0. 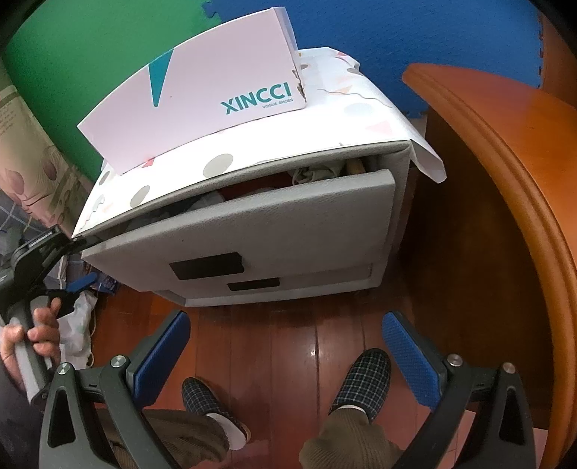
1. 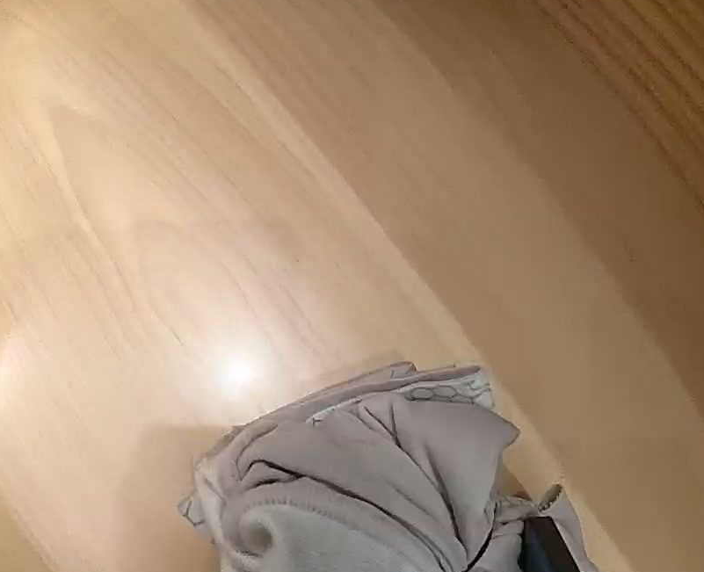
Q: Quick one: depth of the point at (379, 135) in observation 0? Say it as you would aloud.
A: sixteen centimetres
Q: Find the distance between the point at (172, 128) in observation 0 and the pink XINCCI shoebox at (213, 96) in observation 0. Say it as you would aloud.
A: six centimetres
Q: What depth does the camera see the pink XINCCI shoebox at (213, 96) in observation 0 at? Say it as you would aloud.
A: nineteen centimetres
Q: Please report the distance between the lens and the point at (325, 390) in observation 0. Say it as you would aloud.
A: forty-four centimetres
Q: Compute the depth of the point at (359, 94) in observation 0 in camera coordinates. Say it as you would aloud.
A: twenty-one centimetres
